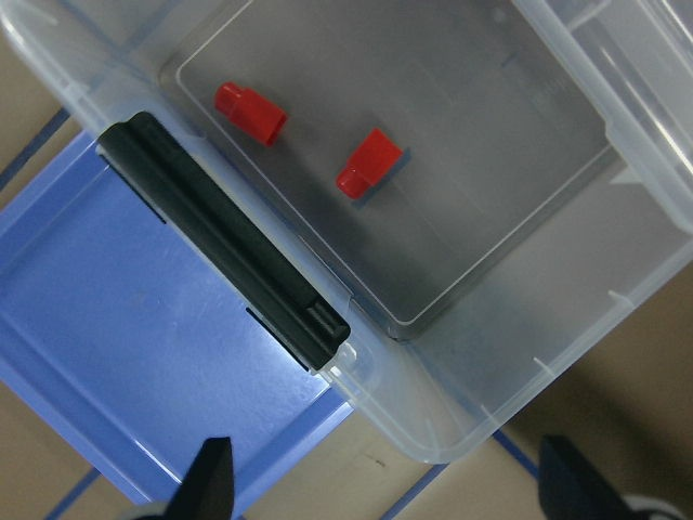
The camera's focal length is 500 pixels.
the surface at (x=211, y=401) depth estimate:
0.467 m
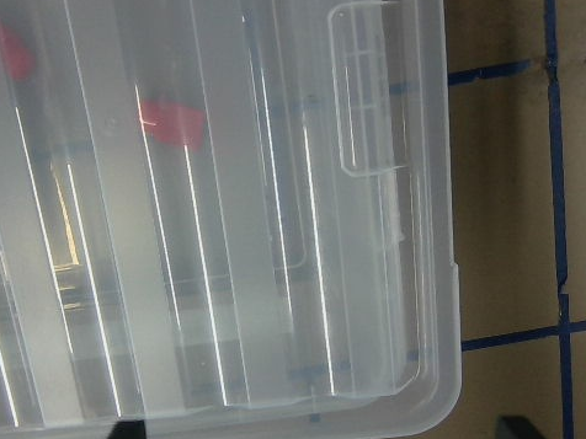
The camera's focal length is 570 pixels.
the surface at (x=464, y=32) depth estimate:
0.461 m
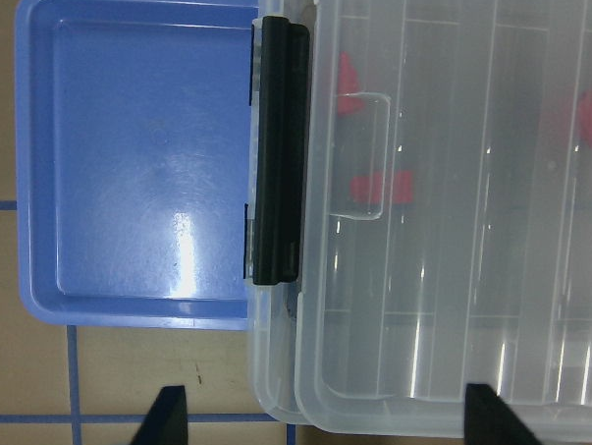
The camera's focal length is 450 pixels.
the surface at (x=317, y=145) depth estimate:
0.308 m
